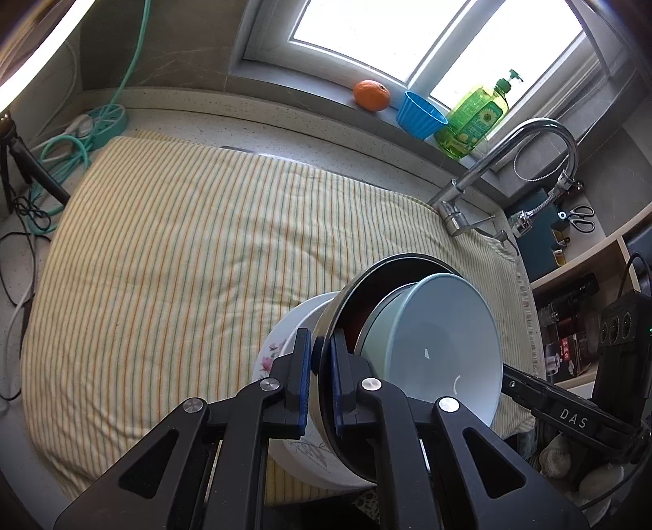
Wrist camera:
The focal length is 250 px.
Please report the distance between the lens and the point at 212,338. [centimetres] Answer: approx. 20.9 centimetres
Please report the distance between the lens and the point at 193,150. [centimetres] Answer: approx. 28.8 centimetres
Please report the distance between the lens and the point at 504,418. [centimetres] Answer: approx. 30.7 centimetres
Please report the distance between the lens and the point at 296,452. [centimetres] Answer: approx. 14.9 centimetres
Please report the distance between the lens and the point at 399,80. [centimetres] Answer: approx. 44.5 centimetres
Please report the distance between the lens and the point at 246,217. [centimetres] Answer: approx. 27.0 centimetres
